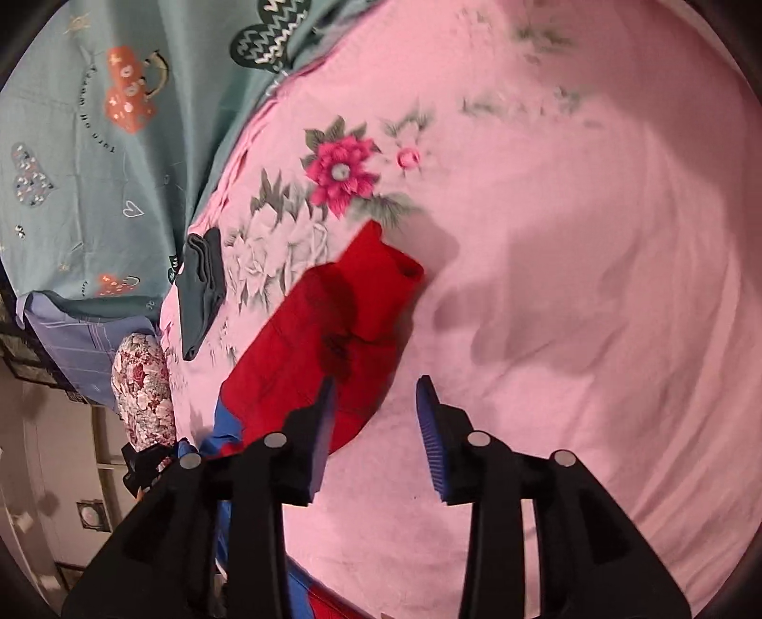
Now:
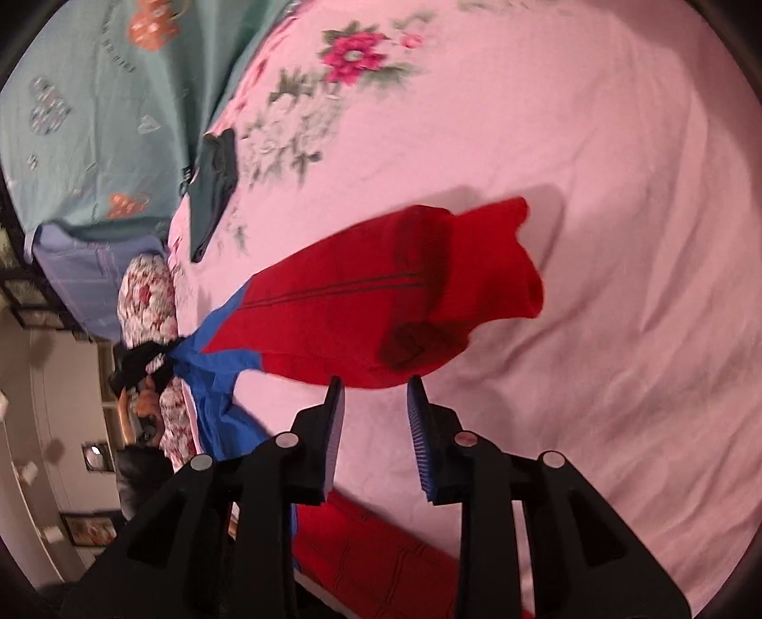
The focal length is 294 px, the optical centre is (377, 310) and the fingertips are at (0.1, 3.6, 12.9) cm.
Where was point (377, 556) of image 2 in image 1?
out of view
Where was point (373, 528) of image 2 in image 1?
out of view
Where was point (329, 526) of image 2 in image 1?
out of view
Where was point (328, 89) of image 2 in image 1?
[314, 215]
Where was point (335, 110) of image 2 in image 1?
[322, 246]
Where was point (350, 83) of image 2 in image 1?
[338, 213]
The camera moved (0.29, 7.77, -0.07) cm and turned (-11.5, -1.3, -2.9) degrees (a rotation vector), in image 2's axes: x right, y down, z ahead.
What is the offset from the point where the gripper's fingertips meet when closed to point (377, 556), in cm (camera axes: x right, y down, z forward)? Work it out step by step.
Same point in image 1: out of view, so can't triangulate
Depth by eye ≈ 13.9 cm
Right of the camera ≈ 0.0 cm
Down from the camera ≈ 15.8 cm
Offset = (right, down, depth) - fingertips = (0.0, 15.8, 13.9) - (0.1, 3.6, 12.9) = (-0.1, 12.2, 1.0) cm
Would closing now pinch that exact spot? no
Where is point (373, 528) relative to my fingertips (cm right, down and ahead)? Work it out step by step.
Same point in image 1: out of view, so can't triangulate
Depth by eye ≈ 16.0 cm
Right of the camera ≈ -0.3 cm
Down from the camera ≈ 14.9 cm
Offset = (right, down, depth) - fingertips = (-0.3, 14.9, 16.0) - (0.1, 3.6, 12.9) = (-0.4, 11.3, 3.1) cm
Would closing now pinch that exact spot? no
